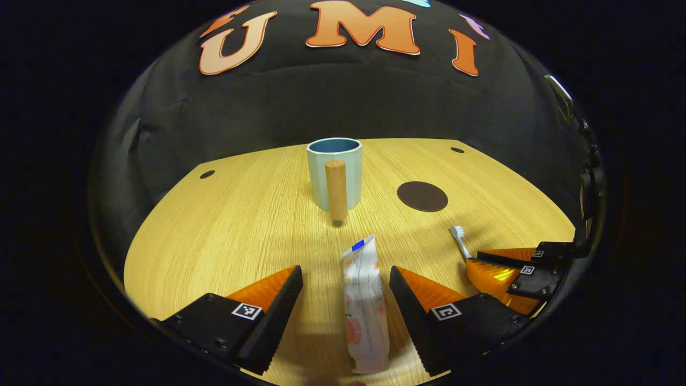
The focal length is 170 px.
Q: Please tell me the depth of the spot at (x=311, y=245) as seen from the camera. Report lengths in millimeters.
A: 217 mm.
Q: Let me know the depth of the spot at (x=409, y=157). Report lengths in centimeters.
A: 43.7 cm.
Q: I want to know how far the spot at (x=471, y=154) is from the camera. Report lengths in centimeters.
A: 47.8 cm.
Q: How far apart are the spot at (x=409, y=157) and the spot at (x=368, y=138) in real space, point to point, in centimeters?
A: 20.8 cm.
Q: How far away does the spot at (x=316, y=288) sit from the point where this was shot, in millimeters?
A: 163 mm.
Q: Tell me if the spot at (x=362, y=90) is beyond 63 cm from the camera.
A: Nope.
